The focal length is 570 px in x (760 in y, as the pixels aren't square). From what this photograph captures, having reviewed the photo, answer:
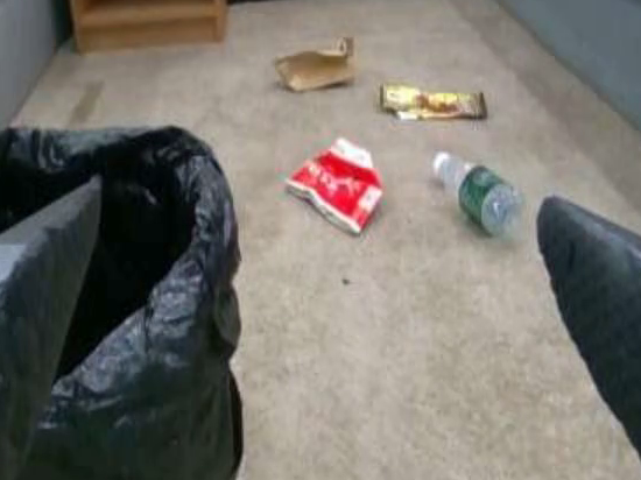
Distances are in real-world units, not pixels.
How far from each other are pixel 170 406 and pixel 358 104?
98.1 cm

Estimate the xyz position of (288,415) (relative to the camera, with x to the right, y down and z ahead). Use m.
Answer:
(-0.035, 0.140, 0.609)

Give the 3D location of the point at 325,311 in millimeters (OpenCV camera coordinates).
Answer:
(5, 68, 729)

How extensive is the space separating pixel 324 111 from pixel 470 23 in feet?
1.999

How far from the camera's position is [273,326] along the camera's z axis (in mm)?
706

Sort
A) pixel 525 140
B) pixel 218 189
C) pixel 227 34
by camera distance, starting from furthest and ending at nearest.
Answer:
pixel 227 34, pixel 525 140, pixel 218 189

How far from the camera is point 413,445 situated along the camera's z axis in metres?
0.585

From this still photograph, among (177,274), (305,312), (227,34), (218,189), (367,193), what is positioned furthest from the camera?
(227,34)

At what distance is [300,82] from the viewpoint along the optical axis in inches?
49.03

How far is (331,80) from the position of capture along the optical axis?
1.251 metres

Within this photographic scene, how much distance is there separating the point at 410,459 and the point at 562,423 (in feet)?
0.539

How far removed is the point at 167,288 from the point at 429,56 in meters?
1.223

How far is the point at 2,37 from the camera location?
1123mm

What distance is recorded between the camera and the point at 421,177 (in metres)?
0.973

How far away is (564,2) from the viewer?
1.279m

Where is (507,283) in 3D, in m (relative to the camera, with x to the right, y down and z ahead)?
(0.244, 0.042, 0.770)

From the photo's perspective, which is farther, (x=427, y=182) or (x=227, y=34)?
(x=227, y=34)

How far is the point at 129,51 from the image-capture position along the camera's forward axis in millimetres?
1472

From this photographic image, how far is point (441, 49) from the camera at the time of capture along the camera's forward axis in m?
1.436

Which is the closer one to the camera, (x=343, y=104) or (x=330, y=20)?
(x=343, y=104)

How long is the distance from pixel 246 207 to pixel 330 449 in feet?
1.323

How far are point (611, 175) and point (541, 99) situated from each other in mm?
263

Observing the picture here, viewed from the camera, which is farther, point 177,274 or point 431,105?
point 431,105
